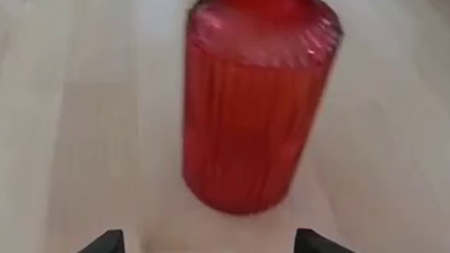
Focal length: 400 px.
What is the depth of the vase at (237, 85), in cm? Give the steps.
Physical size ≈ 5.5 cm
Opposite edges: (185, 85), (325, 87)
Apparent size = √((325 − 185)² + (87 − 85)²) = 140 px
Depth = focal length × physical size ÷ apparent size = 400 × 5.5 ÷ 140 = 15.7 cm
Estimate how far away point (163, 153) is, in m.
0.224
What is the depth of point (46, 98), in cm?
25.5
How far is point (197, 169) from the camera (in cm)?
19.2
